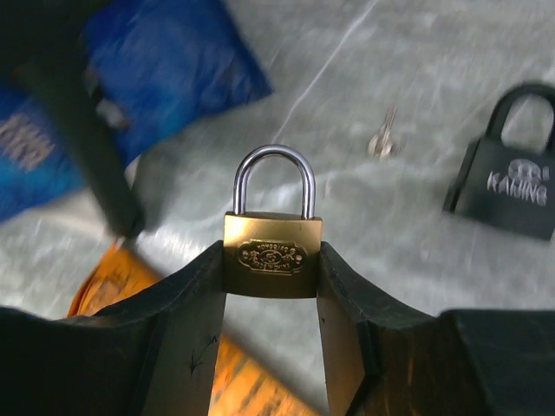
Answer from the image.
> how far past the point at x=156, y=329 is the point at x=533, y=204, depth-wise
Roughly 11.9 cm farther from the camera.
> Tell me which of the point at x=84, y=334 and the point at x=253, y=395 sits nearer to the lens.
The nearer one is the point at x=84, y=334.
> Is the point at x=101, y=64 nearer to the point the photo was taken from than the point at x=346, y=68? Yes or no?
yes
